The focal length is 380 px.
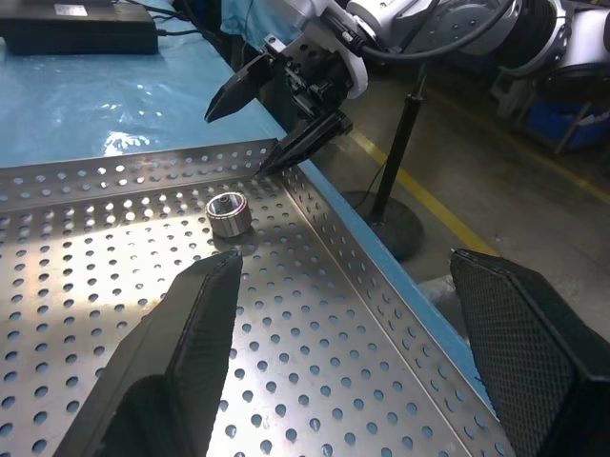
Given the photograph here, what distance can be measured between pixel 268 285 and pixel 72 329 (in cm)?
12.6

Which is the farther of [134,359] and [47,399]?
[47,399]

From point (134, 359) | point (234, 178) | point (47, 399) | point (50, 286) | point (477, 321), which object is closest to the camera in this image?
point (134, 359)

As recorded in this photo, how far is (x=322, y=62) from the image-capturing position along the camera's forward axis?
288 mm

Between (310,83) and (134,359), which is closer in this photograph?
(134,359)

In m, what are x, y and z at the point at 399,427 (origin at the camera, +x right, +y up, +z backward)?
(0.052, -0.109, -0.207)

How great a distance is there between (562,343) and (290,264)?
233 mm

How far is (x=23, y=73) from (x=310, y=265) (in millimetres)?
448

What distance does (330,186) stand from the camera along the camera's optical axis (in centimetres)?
36.8

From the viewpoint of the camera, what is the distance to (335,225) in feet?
0.965

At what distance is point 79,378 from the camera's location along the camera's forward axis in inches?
8.05

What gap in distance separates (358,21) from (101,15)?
0.465 m

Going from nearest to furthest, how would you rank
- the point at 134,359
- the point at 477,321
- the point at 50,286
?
the point at 134,359 → the point at 477,321 → the point at 50,286

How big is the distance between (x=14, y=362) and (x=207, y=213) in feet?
0.493

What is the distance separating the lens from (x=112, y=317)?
0.236 m

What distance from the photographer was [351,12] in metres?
0.280

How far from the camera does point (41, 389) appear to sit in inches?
7.94

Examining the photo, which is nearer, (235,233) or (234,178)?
(235,233)

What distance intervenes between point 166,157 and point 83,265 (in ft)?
0.378

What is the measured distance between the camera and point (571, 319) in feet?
0.220

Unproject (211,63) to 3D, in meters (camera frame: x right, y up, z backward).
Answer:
(-0.148, 0.263, -0.576)

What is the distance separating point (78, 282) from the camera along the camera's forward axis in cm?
25.2

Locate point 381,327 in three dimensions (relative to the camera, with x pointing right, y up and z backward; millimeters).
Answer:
(51, -66, -255)
